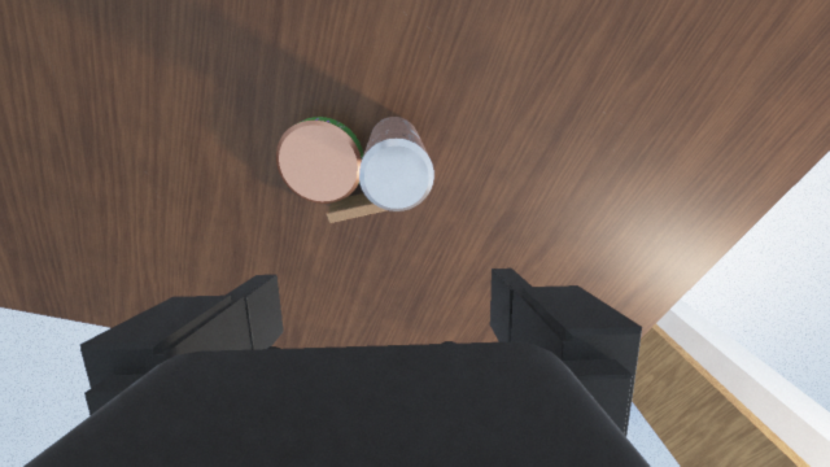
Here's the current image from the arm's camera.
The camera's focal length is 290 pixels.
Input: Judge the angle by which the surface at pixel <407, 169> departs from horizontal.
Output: 0 degrees.
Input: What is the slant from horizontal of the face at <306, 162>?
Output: 0 degrees.
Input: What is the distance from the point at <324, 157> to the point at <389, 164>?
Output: 12.0cm.
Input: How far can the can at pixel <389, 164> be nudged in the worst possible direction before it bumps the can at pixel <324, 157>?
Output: 0.9cm.
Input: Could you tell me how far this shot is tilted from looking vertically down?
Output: 28 degrees.
